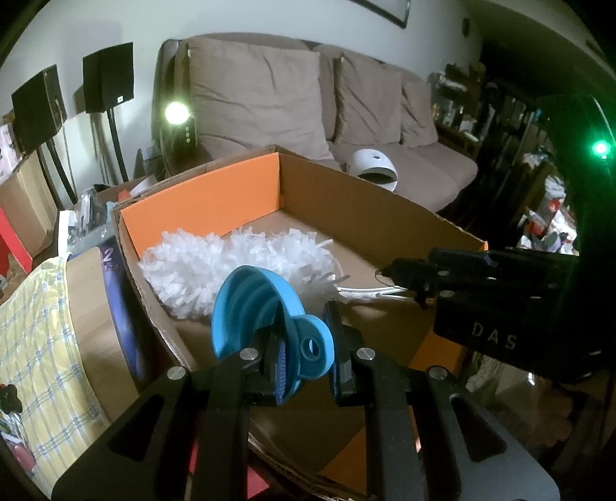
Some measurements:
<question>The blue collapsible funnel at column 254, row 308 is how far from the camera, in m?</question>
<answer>0.116 m</answer>
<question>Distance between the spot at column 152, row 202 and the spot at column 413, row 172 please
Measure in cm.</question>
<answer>105.6 cm</answer>
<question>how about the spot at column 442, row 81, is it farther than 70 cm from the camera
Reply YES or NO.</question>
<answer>YES</answer>
